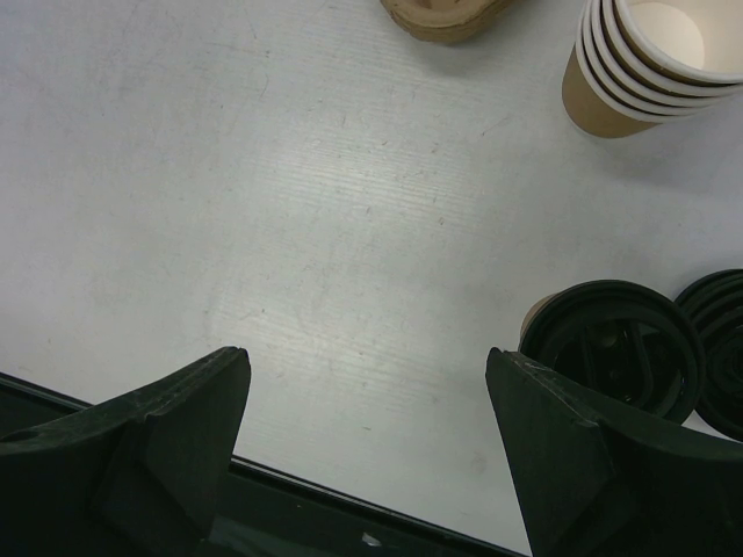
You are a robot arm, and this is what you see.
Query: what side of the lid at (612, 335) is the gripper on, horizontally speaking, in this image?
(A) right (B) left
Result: (B)
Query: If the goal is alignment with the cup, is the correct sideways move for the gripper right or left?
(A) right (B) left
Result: (A)
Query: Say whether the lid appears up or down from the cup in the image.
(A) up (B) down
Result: (B)
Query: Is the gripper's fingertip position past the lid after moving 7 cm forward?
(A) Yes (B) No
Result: (A)
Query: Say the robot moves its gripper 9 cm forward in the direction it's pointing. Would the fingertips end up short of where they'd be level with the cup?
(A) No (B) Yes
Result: (B)
